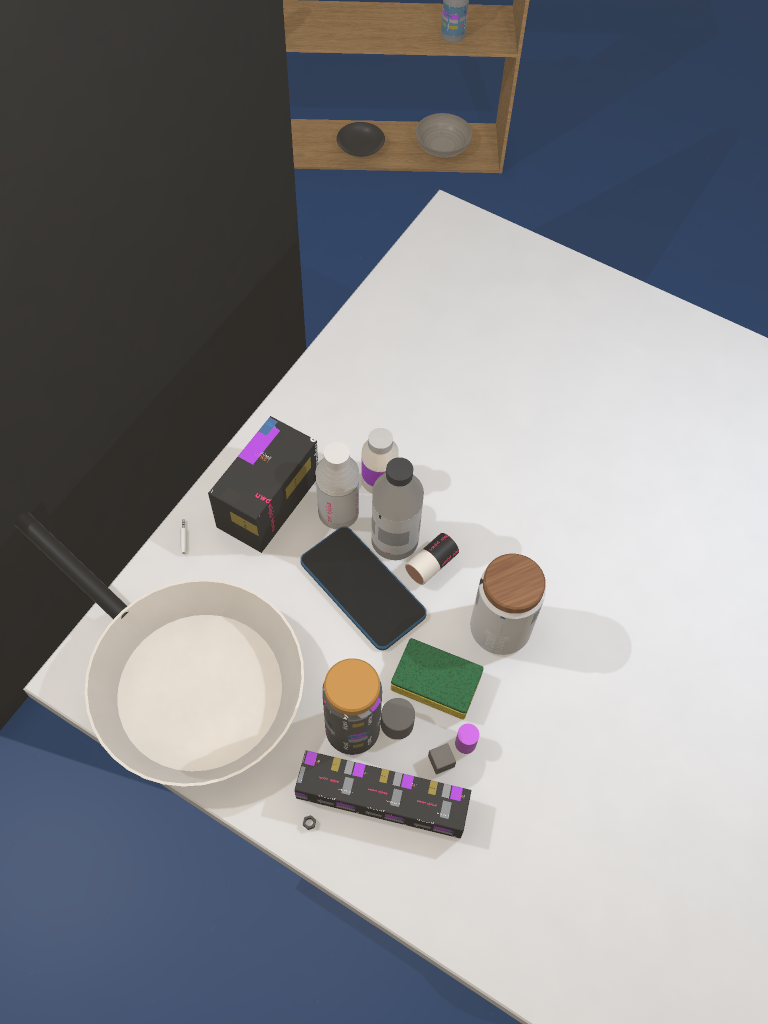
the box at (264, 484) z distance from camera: 1.21 meters
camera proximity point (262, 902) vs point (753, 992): Point (753, 992)
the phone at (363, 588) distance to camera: 1.23 meters
